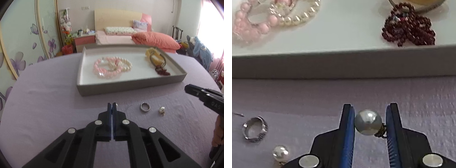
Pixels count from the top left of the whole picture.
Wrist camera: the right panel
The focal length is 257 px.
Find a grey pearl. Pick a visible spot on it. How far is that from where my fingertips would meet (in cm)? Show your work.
Where the fingertips would meet: at (372, 118), depth ≈ 12.9 cm
Grey pearl: at (367, 121), depth ≈ 12.4 cm
Ahead = object depth − fingertip depth = 12.4 − 12.9 = -0.5 cm
Right of the fingertips ≈ -0.3 cm
Down from the fingertips ≈ 0.0 cm
Total distance = √(ahead² + right² + down²) = √((-0.5)² + (-0.3)² + 0.0²) = 0.6 cm
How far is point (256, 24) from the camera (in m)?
0.279
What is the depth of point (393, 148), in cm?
8.9
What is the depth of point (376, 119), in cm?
12.5
